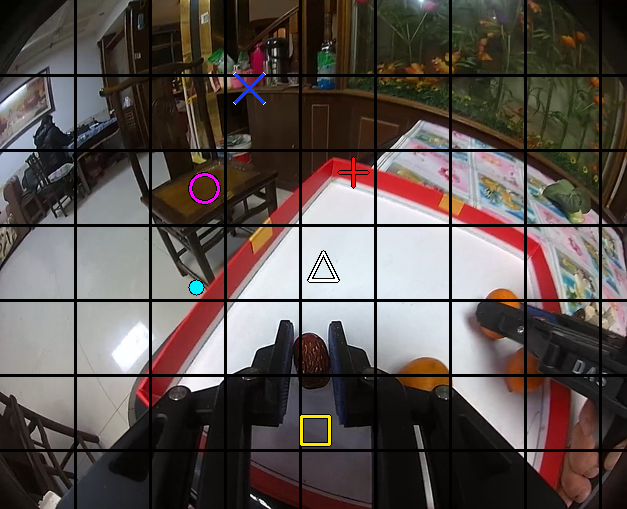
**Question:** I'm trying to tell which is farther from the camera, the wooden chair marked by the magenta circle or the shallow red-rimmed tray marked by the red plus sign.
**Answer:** wooden chair

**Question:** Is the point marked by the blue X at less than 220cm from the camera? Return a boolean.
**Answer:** True

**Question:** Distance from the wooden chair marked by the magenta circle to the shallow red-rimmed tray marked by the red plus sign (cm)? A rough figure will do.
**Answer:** 74

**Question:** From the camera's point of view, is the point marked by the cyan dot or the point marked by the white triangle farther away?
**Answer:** point marked by the cyan dot

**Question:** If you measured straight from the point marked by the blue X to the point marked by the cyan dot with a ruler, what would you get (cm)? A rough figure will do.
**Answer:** 127

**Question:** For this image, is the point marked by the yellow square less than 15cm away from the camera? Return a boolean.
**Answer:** True

